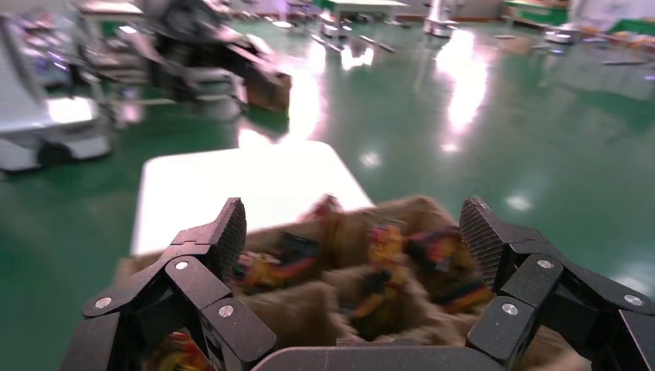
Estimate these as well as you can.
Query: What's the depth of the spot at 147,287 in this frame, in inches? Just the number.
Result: 3.6
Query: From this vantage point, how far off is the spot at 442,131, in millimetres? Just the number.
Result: 2695
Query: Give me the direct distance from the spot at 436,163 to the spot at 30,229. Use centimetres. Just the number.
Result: 225.3
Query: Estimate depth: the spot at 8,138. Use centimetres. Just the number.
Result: 177.5
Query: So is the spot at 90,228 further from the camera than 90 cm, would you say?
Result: Yep
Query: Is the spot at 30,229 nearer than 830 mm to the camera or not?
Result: Nope
